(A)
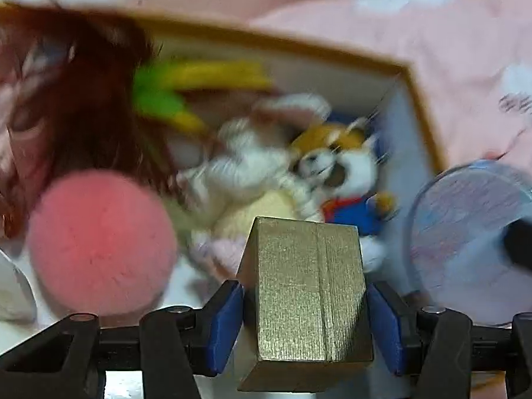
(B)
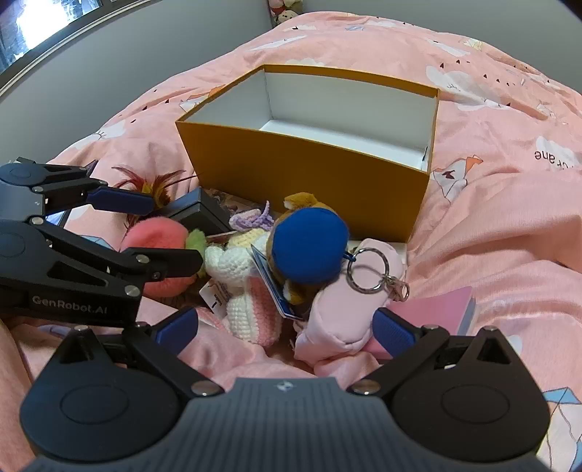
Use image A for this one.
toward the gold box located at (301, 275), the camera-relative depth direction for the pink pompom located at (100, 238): closer
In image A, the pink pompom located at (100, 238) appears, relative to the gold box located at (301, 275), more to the left.
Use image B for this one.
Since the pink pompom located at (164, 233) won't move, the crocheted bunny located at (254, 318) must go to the left in the image to meet it.
